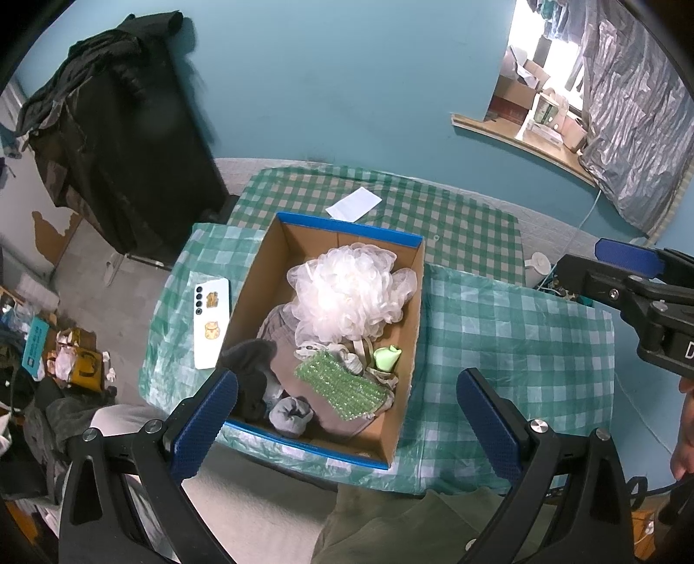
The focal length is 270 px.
What's the depth to the spot at pixel [459, 203]? Answer: ~95 centimeters
Is the spot at pixel [290, 323] in front of the spot at pixel [300, 494], as seen from the camera? Answer: yes
What's the range from the camera to the spot at pixel [384, 69]? Answer: ~58 centimeters
Tell me how far into the scene the spot at pixel [281, 322] sits, measured from the camera. Answer: ~36 centimeters
